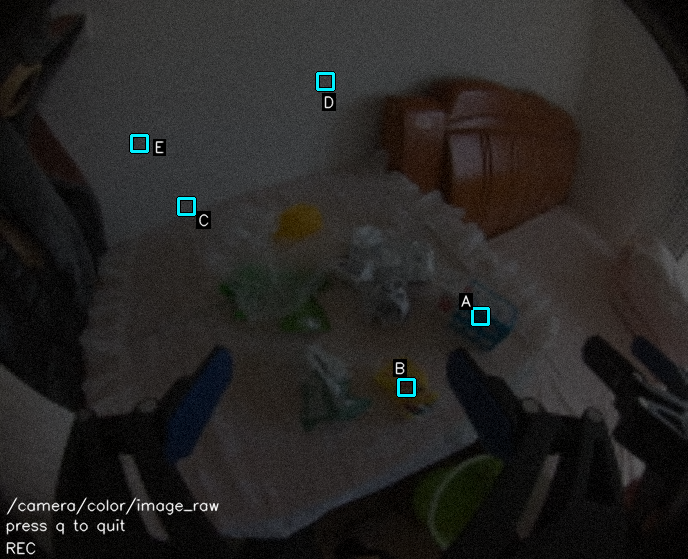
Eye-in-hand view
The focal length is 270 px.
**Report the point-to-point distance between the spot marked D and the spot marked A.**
~54.1 cm

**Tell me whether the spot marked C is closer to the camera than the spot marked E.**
no

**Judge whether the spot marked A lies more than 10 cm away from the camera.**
yes

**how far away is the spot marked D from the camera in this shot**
~45.6 cm

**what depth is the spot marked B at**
~26.3 cm

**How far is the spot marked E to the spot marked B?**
~62.0 cm

